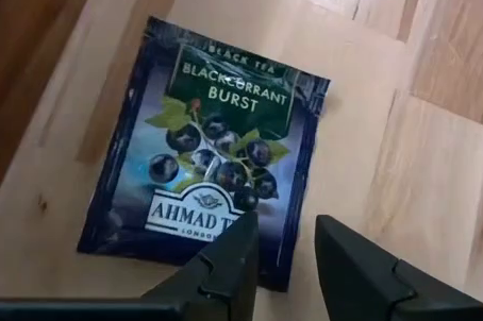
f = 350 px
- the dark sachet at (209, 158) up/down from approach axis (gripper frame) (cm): up 2
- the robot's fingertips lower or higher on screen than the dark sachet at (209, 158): lower
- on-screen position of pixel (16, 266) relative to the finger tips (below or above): below
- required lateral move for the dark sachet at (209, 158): left
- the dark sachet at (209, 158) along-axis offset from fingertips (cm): 1
